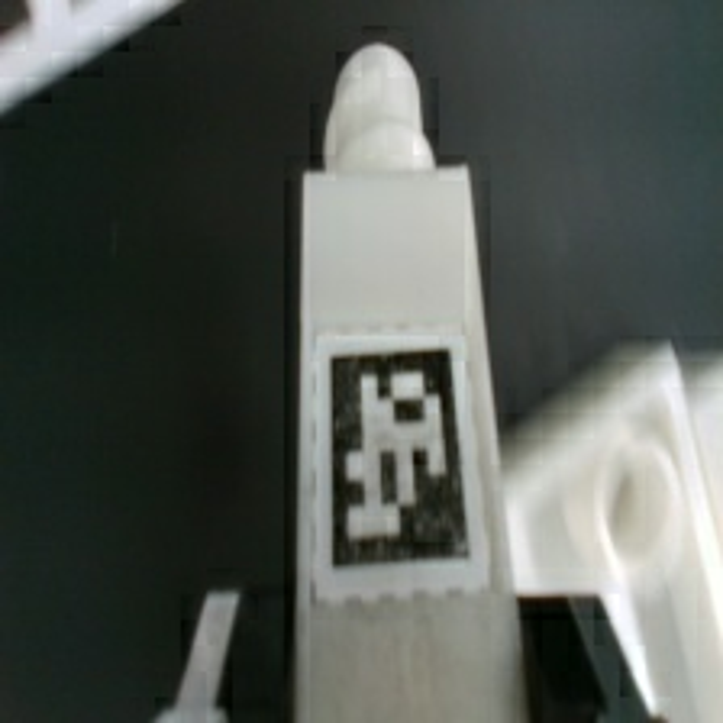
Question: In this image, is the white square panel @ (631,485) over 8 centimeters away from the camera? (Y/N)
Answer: Y

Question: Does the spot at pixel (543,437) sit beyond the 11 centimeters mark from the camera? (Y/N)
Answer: Y

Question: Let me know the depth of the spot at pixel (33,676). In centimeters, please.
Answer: 18.8 centimeters

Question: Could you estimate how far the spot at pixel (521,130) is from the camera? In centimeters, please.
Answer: 21.1 centimeters

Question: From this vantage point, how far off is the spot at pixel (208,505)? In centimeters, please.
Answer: 19.5 centimeters

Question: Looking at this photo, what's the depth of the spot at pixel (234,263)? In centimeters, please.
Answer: 19.6 centimeters

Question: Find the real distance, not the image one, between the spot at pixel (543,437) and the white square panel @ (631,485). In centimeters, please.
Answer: 3.3 centimeters

